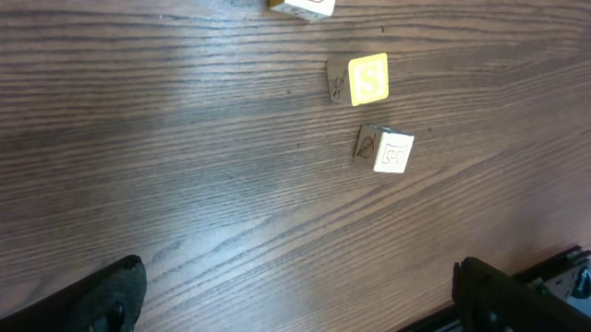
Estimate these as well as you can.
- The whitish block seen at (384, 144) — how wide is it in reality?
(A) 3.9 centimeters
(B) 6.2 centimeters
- A
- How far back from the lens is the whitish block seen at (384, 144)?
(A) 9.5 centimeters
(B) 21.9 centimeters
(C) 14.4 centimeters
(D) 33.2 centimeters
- B
